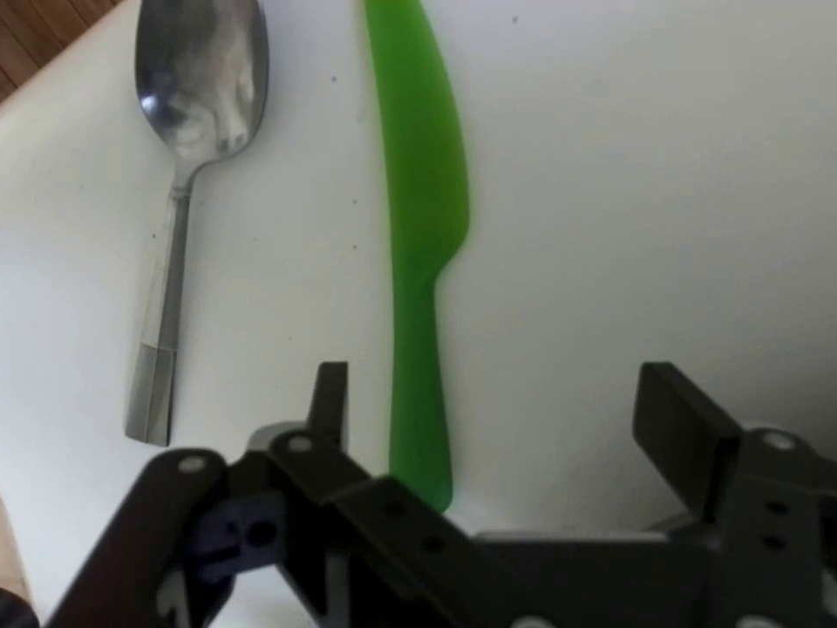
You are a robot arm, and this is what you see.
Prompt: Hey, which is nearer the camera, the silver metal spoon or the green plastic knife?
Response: the silver metal spoon

